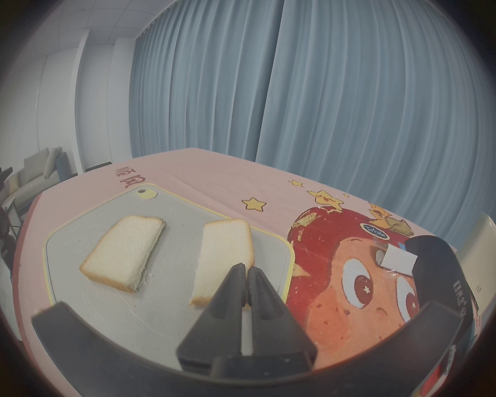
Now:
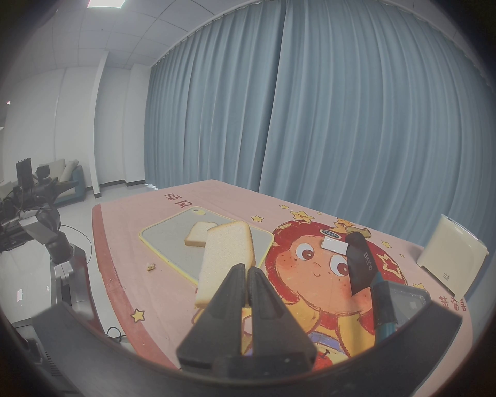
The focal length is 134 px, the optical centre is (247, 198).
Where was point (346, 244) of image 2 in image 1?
[411, 256]
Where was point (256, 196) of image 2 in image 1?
[252, 166]
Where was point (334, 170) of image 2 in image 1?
[348, 142]
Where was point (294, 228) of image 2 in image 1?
[323, 222]
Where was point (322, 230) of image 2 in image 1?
[363, 225]
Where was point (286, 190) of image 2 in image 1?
[289, 162]
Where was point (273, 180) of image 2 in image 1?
[272, 152]
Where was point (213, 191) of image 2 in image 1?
[188, 160]
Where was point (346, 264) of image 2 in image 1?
[412, 294]
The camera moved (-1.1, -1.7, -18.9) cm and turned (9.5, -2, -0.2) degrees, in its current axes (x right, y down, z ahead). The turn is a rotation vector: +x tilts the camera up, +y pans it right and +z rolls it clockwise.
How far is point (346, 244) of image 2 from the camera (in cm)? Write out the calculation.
Match in image 1: (411, 256)
Lens distortion: too large to triangulate
Depth by eye ≈ 25.7 cm
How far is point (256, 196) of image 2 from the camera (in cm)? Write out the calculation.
Match in image 1: (252, 166)
Lens distortion: small
With the camera's turn undone = (252, 166) rotated by (-9.5, 2, 0.2) degrees = (257, 189)
Shift in y = 189 - 196 = -7 px, too small to triangulate
Depth by eye ≈ 57.3 cm
